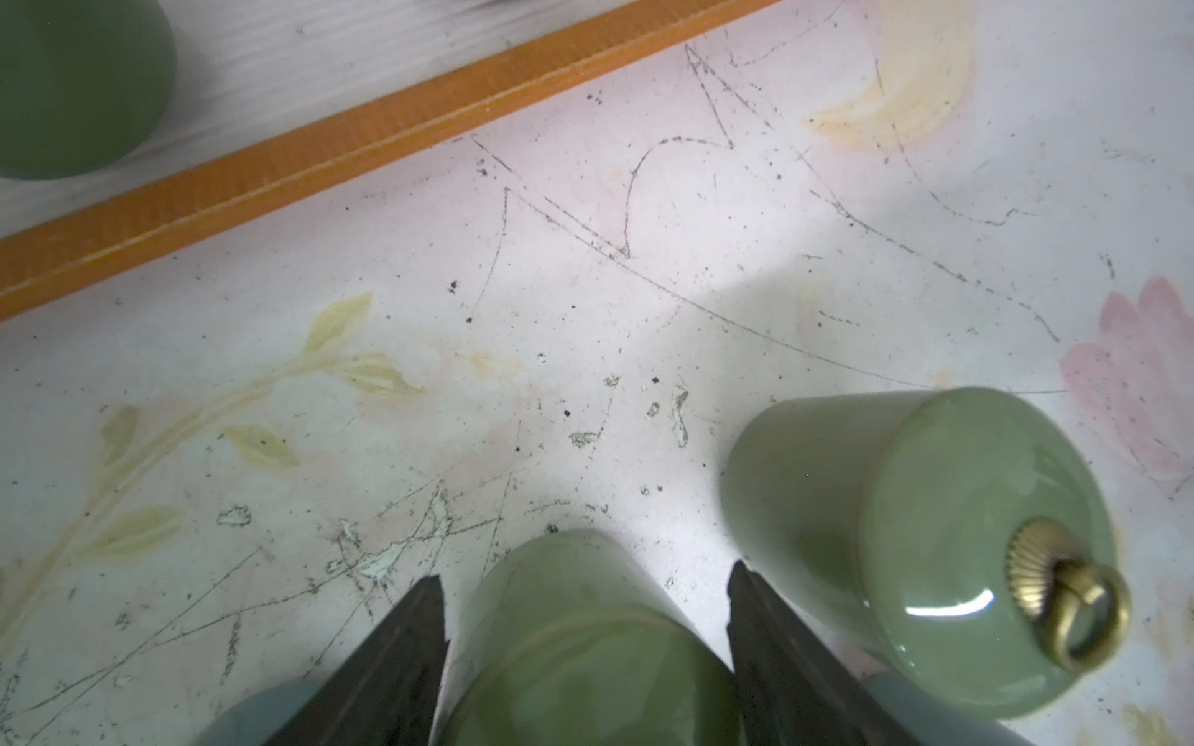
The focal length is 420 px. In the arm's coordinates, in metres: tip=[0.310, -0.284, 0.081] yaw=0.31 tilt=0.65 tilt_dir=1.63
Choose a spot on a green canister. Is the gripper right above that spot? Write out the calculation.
Green canister: at (581, 645)
Spot straight below the gripper: (589, 599)
Gap right in the picture ≈ -0.004 m
Gap up in the picture ≈ -0.005 m
Picture right, in the arm's axes = (cos(yaw), sin(yaw)) = (cos(0.31), sin(0.31)) = (0.952, 0.305)
Picture up, in the arm's axes = (-sin(yaw), cos(yaw)) = (-0.305, 0.952)
Move = gap right × picture right + gap up × picture up = -0.004 × (0.952, 0.305) + (-0.005) × (-0.305, 0.952) = (-0.002, -0.006) m
Goal = tip + move = (0.310, -0.284) + (-0.002, -0.006) = (0.308, -0.290) m
Distance to move = √((-0.002)² + (-0.006)²) = 0.006 m
Lined up (within 0.02 m)? 0.006 < 0.02, so yes
